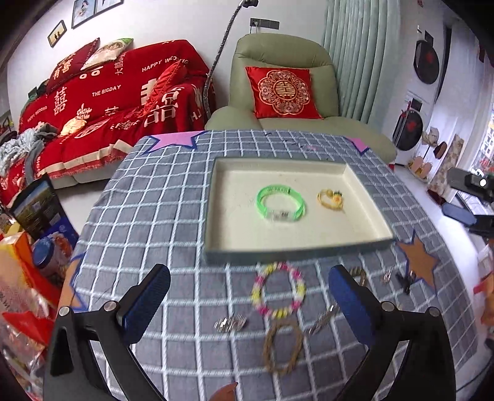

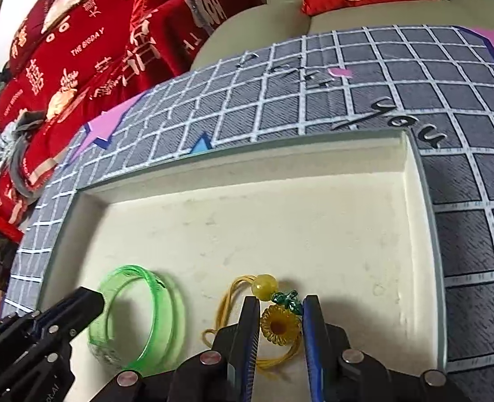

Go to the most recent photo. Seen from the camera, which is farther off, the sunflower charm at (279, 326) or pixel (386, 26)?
pixel (386, 26)
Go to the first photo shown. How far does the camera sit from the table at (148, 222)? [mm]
278
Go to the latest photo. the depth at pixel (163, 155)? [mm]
264
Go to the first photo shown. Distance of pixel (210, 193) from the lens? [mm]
294
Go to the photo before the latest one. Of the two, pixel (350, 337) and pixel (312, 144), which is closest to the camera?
pixel (350, 337)
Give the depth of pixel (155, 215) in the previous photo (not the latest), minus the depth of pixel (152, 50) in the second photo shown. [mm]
-409
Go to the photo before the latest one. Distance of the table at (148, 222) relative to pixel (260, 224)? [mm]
180
